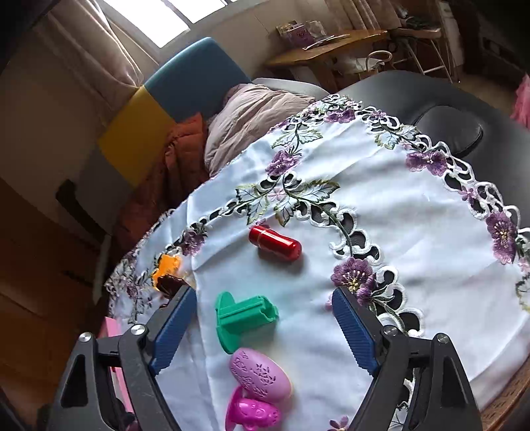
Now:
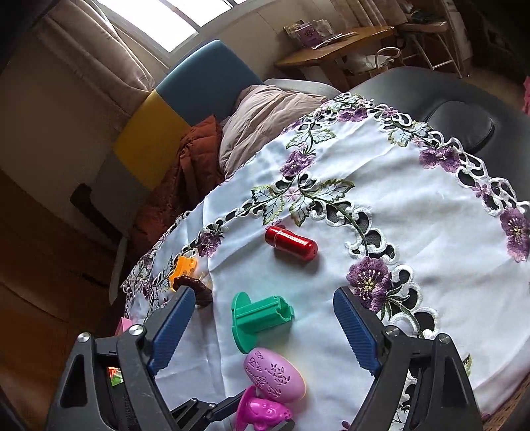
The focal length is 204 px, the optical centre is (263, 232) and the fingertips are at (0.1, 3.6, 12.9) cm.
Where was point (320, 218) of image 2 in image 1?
[304, 218]
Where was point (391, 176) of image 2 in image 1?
[377, 178]
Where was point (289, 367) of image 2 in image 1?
[275, 367]
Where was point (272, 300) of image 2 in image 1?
[256, 300]
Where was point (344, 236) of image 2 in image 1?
[329, 237]
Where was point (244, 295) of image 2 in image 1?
[228, 295]
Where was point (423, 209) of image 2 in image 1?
[409, 211]
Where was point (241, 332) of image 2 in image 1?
[226, 332]
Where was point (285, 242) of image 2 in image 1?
[269, 242]
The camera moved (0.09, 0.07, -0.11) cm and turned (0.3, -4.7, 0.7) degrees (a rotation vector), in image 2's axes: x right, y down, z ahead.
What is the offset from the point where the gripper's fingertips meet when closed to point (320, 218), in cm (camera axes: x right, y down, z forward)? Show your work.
Same point in image 1: (304, 218)
Lens distortion: small
With the camera's turn undone = (304, 218) rotated by (-0.3, 4.7, -0.7) degrees = (322, 218)
Shift in x = 322 - 320 = 2 px, too small to triangulate
Depth ≈ 24.9 cm
Right of the camera = (x - centre x) × depth / focal length = (320 - 263) × 24.9 / 204 = 7.0 cm
Down from the camera = (y - centre y) × depth / focal length = (218 - 232) × 24.9 / 204 = -1.7 cm
From the fingertips = (right, down, depth) - fingertips = (7.0, -1.7, 24.9) - (0.1, 3.6, 12.9) = (6.9, -5.3, 12.0) cm
Between the fingers? no
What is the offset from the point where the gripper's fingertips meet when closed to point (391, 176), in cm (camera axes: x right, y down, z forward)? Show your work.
Same point in image 1: (377, 178)
Lens distortion: too large to triangulate
Depth ≈ 20.8 cm
Right of the camera ≈ 15.6 cm
Down from the camera ≈ -6.8 cm
From the fingertips = (right, down, depth) - fingertips = (15.6, -6.8, 20.8) - (0.1, 3.6, 12.9) = (15.5, -10.4, 7.9) cm
Between the fingers? no
